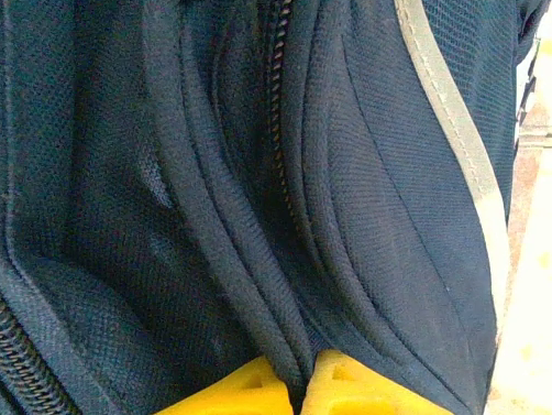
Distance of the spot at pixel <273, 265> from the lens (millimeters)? About 74 millimeters
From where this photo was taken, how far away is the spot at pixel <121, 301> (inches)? About 3.3 inches
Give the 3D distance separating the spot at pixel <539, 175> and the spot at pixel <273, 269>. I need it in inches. About 29.6 inches
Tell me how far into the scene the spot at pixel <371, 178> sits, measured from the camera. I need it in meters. About 0.088 meters
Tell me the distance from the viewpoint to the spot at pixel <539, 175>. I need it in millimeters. About 685 millimeters
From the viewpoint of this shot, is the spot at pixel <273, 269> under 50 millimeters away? No
